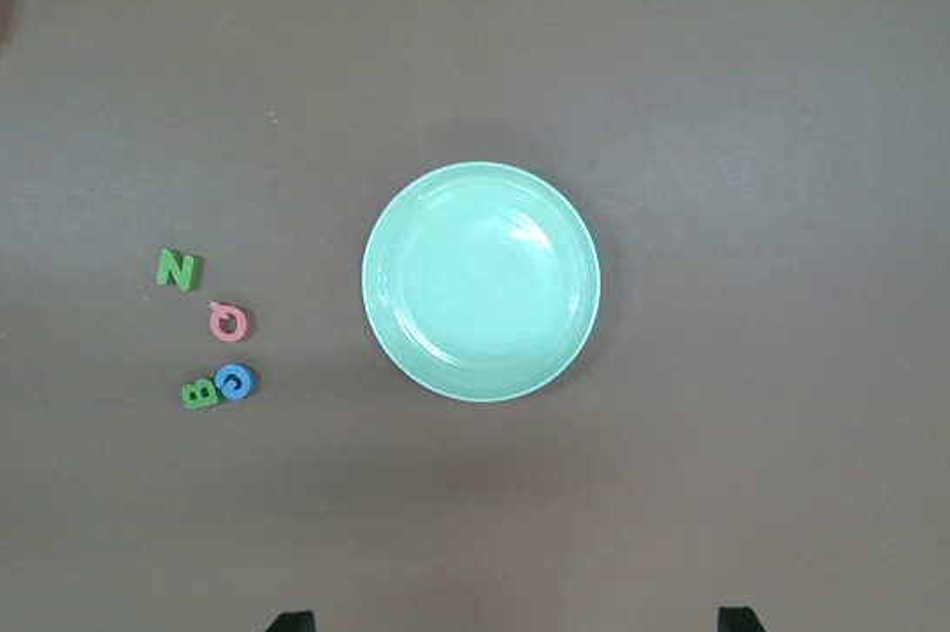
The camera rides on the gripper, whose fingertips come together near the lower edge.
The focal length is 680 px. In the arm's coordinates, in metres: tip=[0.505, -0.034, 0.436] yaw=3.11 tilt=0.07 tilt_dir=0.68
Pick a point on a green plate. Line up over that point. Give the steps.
Green plate: at (482, 274)
Where the gripper would land: (570, 364)
Offset right in the picture ≈ -0.075 m
Offset up in the picture ≈ 0.076 m
Picture right, in the arm's axes = (cos(yaw), sin(yaw)) = (cos(3.11), sin(3.11)) = (-1.000, 0.032)
Picture up, in the arm's axes = (-sin(yaw), cos(yaw)) = (-0.032, -1.000)
Move = offset right × picture right + offset up × picture up = -0.075 × (-1.000, 0.032) + 0.076 × (-0.032, -1.000) = (0.073, -0.078) m
Goal = tip + move = (0.505, -0.034) + (0.073, -0.078) = (0.578, -0.112) m
Length of the move = √(0.073² + (-0.078)²) = 0.107 m
Already lined up (within 0.02 m)? 0.107 ≥ 0.02, so no
